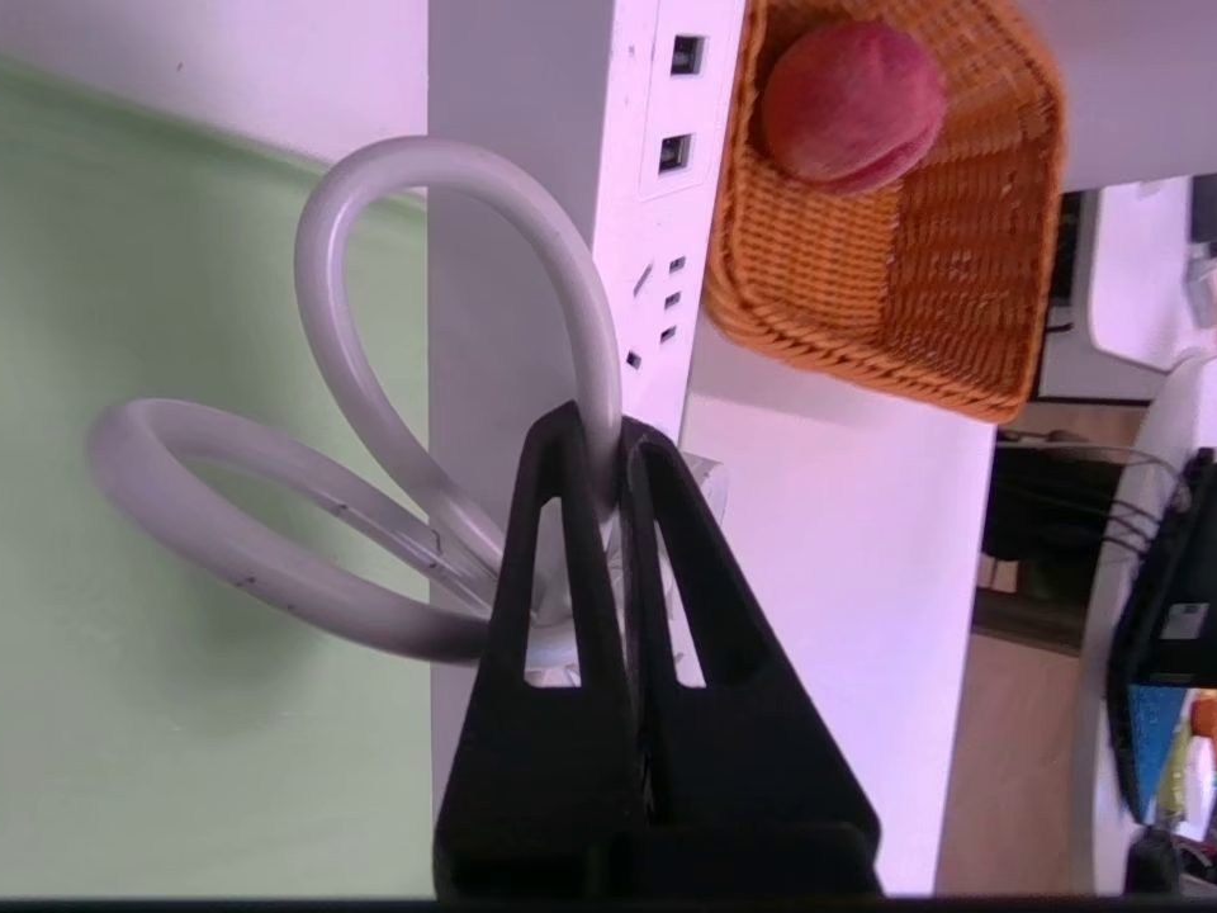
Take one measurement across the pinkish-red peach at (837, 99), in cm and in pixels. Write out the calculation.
True size ≈ 7.8 cm
Endpoints: (773, 67), (932, 147)
Size in the image = √((932 - 773)² + (147 - 67)²) = 178 px
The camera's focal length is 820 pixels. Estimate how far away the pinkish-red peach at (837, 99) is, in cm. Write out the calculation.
Distance = focal length × true size / size in the image = 820 × 7.8 / 178 = 35.9 cm
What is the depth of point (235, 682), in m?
0.261
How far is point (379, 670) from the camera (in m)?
0.295
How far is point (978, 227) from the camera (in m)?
0.460
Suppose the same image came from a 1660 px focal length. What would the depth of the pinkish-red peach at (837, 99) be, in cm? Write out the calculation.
Distance = focal length × true size / size in the image = 1660 × 7.8 / 178 = 72.7 cm
